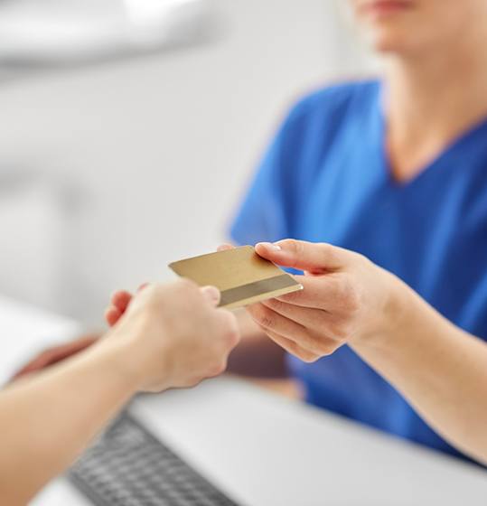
What's the real length of the gold card at (238,276), longest dimension? Give it in millimeters. Roughly is fine. Return JSON.
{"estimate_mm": 83}
Depth estimate for the gold card at (238,276), please. Give it in millimeters. Roughly is fine. Return JSON.
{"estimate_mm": 689}
